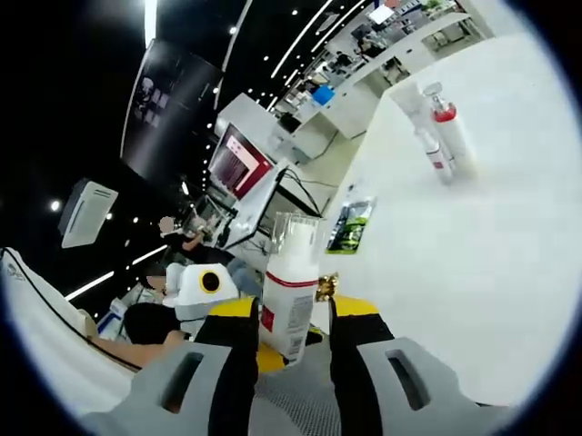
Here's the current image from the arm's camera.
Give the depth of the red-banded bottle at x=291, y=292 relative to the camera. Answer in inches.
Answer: 3.9 inches.
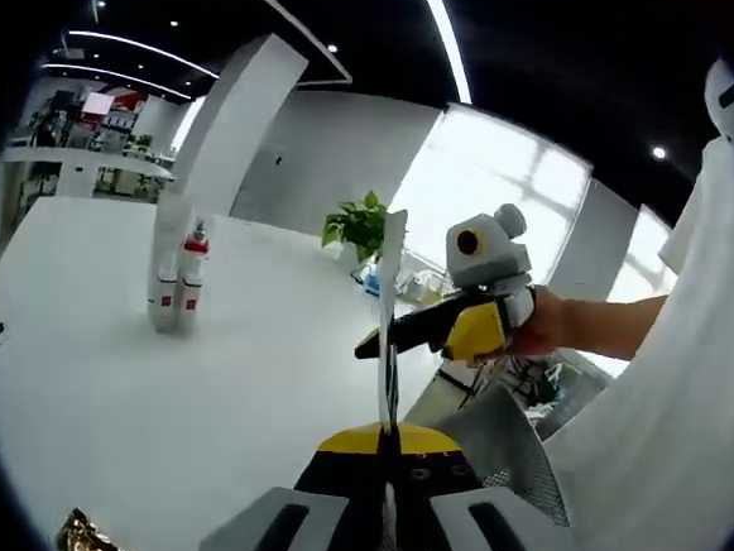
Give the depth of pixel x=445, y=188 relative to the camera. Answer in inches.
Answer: 96.6 inches.
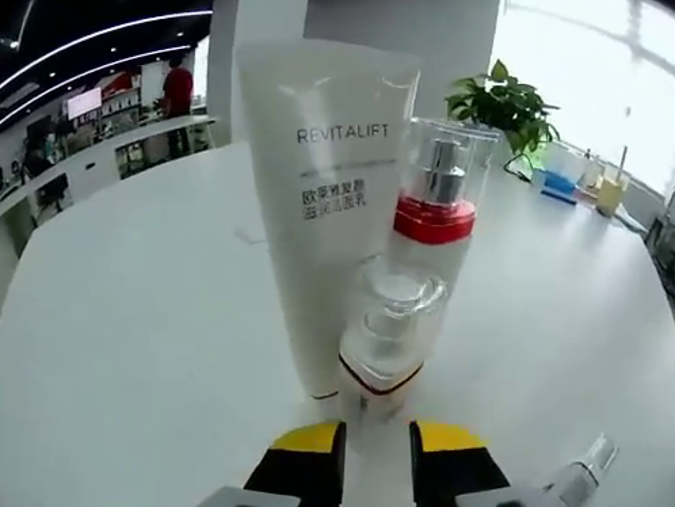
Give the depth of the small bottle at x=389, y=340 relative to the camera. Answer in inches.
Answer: 3.3 inches.
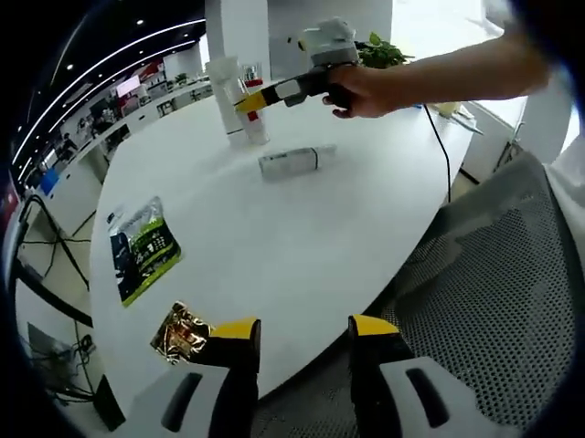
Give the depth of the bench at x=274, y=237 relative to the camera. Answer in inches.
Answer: 8.1 inches.
